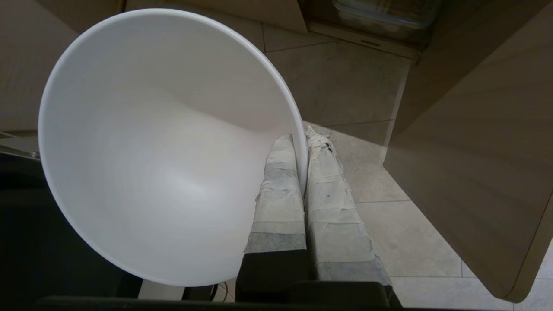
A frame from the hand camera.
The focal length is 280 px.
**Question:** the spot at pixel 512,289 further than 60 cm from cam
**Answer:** no

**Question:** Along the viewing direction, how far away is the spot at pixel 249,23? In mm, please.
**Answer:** about 1170 mm

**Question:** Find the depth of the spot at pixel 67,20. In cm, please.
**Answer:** about 108.0 cm

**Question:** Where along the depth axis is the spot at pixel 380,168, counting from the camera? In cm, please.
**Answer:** about 115.3 cm

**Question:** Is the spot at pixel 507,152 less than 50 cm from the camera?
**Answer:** yes

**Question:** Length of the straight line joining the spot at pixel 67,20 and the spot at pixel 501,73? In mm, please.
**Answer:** about 1391 mm

